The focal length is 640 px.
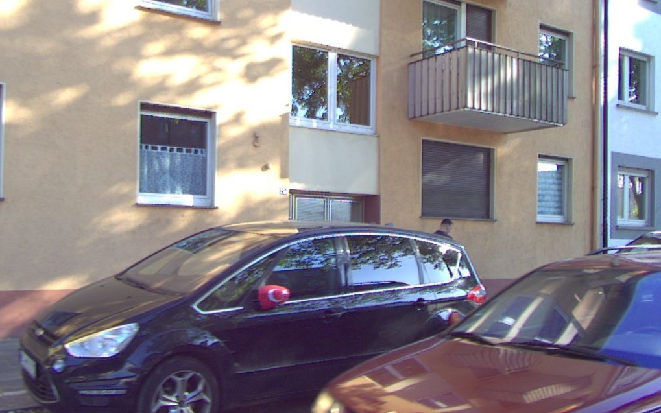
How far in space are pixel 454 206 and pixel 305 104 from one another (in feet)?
12.0

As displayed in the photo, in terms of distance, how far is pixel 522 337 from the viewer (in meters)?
3.94

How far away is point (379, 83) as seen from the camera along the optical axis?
12095 mm

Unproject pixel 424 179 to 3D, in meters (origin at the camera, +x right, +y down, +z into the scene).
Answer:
(1.77, -0.51, 12.93)

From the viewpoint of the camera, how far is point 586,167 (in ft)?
53.0

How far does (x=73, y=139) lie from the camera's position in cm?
843

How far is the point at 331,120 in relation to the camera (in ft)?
37.8

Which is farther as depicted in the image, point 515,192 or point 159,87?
point 515,192

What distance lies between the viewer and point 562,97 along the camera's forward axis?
617 inches

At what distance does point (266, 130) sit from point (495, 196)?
585 cm

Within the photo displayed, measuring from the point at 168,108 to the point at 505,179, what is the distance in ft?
25.8

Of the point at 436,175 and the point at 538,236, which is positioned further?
the point at 538,236

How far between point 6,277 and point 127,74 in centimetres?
323

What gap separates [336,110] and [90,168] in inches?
224

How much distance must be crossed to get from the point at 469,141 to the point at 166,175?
6.73 meters

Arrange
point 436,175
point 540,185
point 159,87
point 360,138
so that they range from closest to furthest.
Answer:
point 159,87 → point 360,138 → point 436,175 → point 540,185

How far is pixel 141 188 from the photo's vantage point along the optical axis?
30.1 ft

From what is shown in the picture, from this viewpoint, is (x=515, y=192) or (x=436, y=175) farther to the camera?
(x=515, y=192)

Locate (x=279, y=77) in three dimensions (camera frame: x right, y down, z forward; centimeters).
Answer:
(-87, -206, 1066)

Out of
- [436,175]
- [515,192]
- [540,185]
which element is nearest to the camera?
[436,175]

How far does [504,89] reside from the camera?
1212cm

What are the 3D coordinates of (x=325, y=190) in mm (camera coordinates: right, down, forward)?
(-115, -284, 11712)

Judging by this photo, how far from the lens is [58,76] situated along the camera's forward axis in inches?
326
